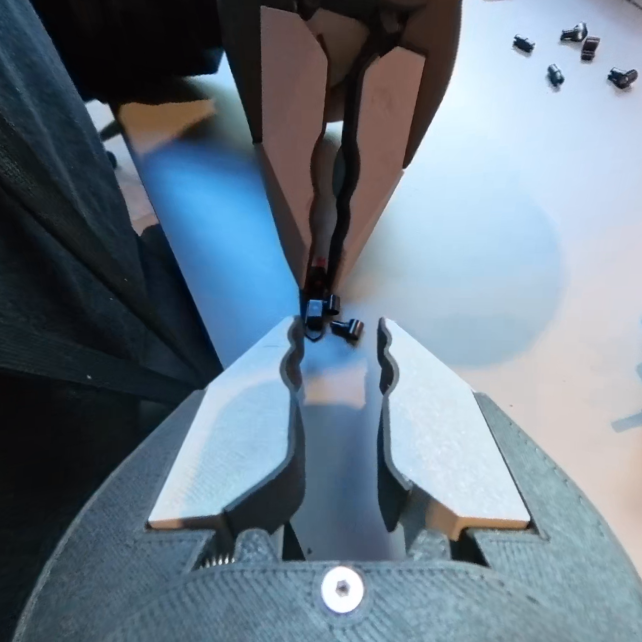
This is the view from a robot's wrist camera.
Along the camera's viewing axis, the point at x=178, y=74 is two hundred seventy-two millimetres out.
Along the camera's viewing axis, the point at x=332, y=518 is one hundred thirty-two millimetres out.
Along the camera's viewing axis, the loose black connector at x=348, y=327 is one hundred sixty-five millimetres out.
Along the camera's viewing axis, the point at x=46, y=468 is one hundred six millimetres out.
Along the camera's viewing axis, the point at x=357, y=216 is one hundred fifty-eight millimetres out.
